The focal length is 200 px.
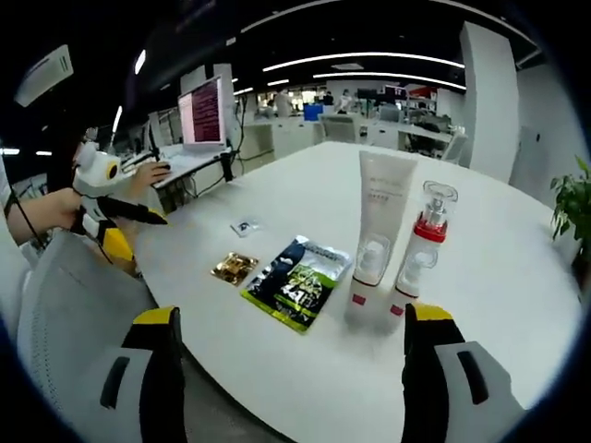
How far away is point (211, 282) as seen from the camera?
29.9 cm

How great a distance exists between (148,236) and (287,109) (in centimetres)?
421.5

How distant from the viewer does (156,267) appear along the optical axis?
33.6 centimetres

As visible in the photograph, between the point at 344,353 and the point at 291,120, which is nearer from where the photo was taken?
the point at 344,353

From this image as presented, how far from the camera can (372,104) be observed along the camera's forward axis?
13.867 feet

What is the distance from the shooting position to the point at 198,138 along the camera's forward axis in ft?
2.048

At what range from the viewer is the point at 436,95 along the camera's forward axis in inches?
126.89

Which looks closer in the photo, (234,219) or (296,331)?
(296,331)

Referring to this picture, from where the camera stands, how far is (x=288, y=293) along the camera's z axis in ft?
0.884

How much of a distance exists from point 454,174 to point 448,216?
75.9cm

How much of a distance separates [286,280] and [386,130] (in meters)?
2.347

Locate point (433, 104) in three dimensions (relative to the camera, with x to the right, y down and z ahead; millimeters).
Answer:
(3613, -3015, 3326)

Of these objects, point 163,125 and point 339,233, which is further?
point 163,125

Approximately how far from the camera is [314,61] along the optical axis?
4.111m

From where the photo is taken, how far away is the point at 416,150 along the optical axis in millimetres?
2533

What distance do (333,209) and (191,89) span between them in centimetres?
67.2

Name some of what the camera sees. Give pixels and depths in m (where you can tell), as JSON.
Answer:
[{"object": "white tube", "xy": [377, 232]}, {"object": "white tabletop", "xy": [517, 277]}, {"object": "gold packet", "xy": [233, 268], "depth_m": 0.326}, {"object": "green packet", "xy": [296, 281], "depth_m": 0.286}, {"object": "small sachet", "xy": [246, 226], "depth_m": 0.434}]

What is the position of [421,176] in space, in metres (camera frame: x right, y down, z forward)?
(0.481, -0.171, 0.598)
